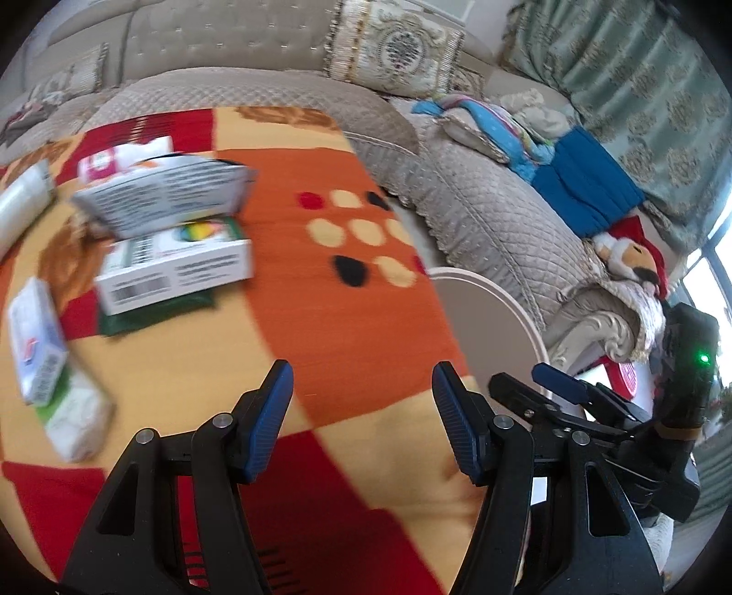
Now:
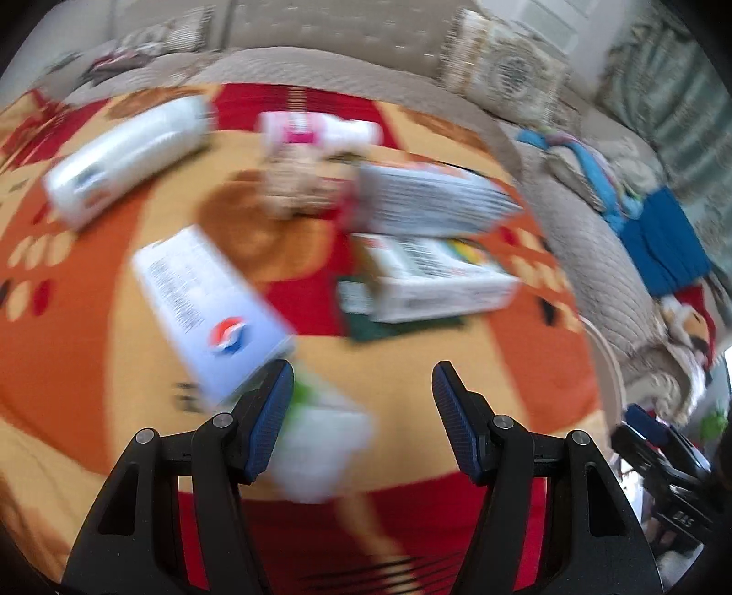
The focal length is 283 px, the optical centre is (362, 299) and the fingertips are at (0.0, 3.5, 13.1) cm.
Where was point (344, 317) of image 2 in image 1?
[101, 318]
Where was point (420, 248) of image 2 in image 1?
[147, 242]
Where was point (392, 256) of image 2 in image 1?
[116, 257]
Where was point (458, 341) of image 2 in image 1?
[207, 322]
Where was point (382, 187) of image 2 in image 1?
[97, 203]
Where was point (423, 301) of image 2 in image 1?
[142, 288]
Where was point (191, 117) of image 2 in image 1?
[39, 179]
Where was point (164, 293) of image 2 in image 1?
[11, 325]
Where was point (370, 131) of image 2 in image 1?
[167, 144]
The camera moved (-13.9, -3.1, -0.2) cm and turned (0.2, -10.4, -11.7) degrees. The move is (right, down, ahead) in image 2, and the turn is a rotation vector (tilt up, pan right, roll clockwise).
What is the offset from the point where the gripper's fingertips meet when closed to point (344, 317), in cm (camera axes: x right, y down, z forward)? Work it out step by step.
Match in image 1: (101, 318)
Lens distortion: too large to triangulate
Depth by eye ≈ 15.9 cm
Right of the camera = (x − centre x) × depth / focal length = (344 − 362) × 15.9 / 283 = -1.0 cm
Down from the camera = (y − centre y) × depth / focal length = (317 − 299) × 15.9 / 283 = 1.0 cm
From the fingertips = (right, down, depth) − fingertips = (-1.0, 1.0, 15.9) − (0.0, 3.5, 13.1) = (-1.0, -2.5, 2.8) cm
If I closed now, would that point be between the fingertips? no
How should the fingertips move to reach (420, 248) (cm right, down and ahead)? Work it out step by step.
Match in image 1: (147, 242)
Lens distortion: too large to triangulate
Depth by eye ≈ 16.8 cm
Right of the camera = (x − centre x) × depth / focal length = (420 − 362) × 16.8 / 283 = 3.4 cm
Down from the camera = (y − centre y) × depth / focal length = (248 − 299) × 16.8 / 283 = -3.0 cm
From the fingertips = (right, down, depth) − fingertips = (3.4, -3.0, 16.8) − (0.0, 3.5, 13.1) = (3.4, -6.5, 3.7) cm
If I closed now, would that point be between the fingertips? no
